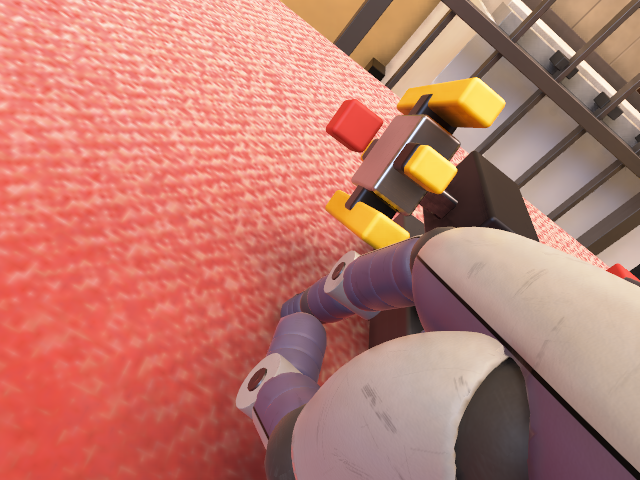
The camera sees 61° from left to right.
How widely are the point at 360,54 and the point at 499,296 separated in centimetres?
137.1

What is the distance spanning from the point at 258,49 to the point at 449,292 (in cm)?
34.2

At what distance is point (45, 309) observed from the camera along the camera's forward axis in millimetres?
165

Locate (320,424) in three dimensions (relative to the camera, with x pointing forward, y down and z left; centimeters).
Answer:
(9.9, 3.3, 0.0)

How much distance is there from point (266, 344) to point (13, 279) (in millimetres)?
91

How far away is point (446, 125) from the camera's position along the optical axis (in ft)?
0.73

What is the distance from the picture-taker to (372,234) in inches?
7.69

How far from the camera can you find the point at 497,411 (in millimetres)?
76

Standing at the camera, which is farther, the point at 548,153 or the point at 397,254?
the point at 548,153

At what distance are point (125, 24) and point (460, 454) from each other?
0.30 metres

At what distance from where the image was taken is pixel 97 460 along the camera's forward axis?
0.15 meters

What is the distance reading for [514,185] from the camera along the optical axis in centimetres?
25.4

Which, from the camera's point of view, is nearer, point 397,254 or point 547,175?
point 397,254

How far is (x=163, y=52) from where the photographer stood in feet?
1.02

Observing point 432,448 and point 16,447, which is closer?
point 432,448

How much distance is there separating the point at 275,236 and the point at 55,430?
139 mm

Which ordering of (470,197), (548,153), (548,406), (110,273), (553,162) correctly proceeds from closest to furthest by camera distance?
(548,406) < (110,273) < (470,197) < (548,153) < (553,162)

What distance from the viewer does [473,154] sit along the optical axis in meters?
0.25

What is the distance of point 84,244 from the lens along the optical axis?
0.622ft

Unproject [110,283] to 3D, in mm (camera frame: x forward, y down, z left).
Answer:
(186, 15, 71)

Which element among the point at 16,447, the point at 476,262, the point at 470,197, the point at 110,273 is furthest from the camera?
the point at 470,197

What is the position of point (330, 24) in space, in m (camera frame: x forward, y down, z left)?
(1.343, -0.528, -0.026)

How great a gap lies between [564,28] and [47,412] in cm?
143.5
